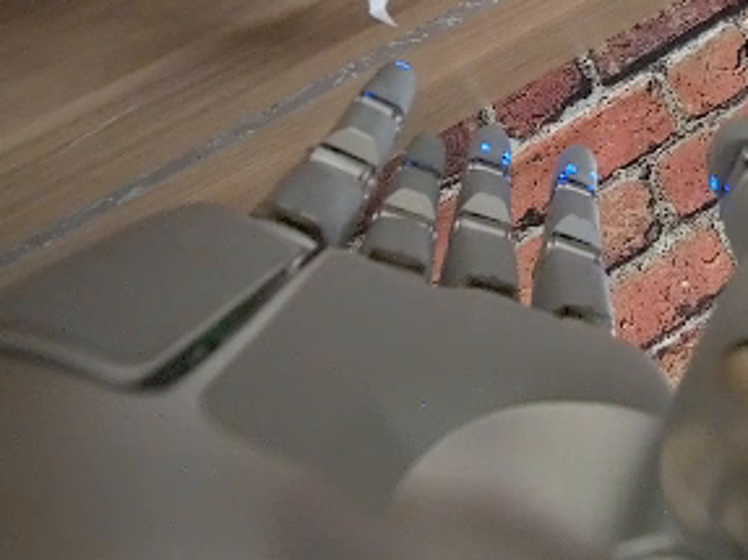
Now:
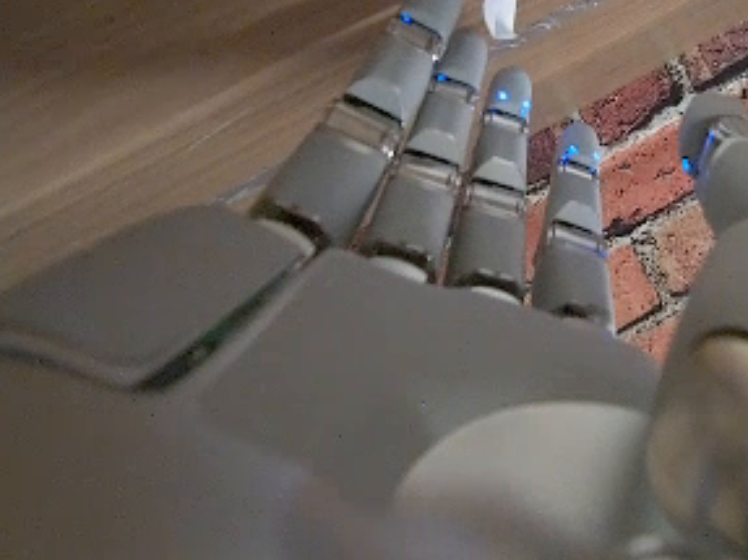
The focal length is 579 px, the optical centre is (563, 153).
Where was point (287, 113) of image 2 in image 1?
[180, 108]
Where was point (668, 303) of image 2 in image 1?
hidden
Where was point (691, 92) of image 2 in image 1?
[601, 85]
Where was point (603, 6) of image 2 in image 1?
[503, 3]
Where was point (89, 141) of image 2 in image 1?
out of view
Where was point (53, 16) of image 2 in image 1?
out of view
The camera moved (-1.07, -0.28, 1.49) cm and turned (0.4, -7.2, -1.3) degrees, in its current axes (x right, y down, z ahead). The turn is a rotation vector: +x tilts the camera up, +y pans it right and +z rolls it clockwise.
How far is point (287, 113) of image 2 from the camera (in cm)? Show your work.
In image 1: (180, 108)
Lens distortion: small
With the camera's turn undone = (180, 108) rotated by (-0.4, 7.2, 1.3) degrees = (278, 108)
Disparity in x = 278 - 287 = -9 px, too small to triangulate
Depth by eye ~ 20.7 cm
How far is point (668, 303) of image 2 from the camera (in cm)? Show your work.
In image 1: hidden, so can't triangulate
Depth by eye ~ 49.6 cm
